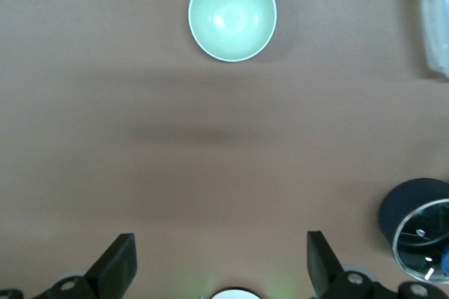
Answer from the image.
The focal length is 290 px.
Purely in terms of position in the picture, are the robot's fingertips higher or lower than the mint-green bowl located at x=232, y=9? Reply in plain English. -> In the picture, the robot's fingertips appear lower than the mint-green bowl located at x=232, y=9.
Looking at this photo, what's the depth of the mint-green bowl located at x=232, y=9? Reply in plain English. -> Roughly 48 cm.
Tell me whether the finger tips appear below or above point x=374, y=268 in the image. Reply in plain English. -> The finger tips appear above point x=374, y=268 in the image.
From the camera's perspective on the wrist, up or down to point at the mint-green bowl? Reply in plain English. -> In the picture, up.
